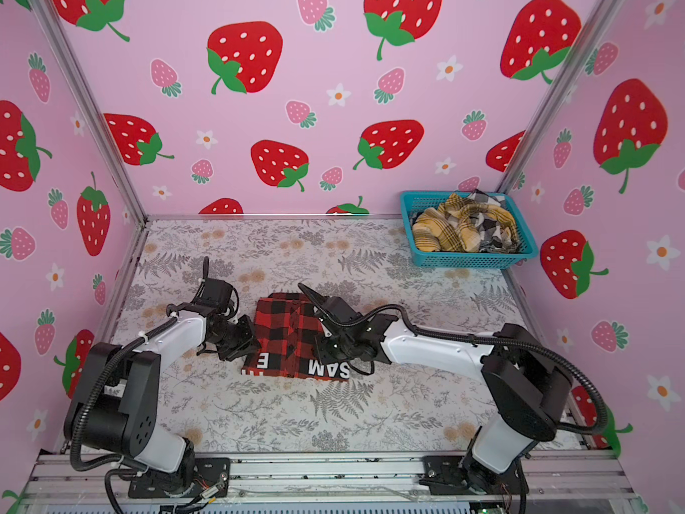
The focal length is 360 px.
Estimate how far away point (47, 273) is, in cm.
81.3
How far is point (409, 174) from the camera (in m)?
1.145
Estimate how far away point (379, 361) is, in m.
0.645
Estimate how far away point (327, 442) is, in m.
0.800
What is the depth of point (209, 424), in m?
0.824
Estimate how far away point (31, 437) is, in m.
0.762
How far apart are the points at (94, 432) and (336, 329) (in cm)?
42.2
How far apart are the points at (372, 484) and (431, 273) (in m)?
0.593
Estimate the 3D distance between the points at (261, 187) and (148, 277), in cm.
44.2
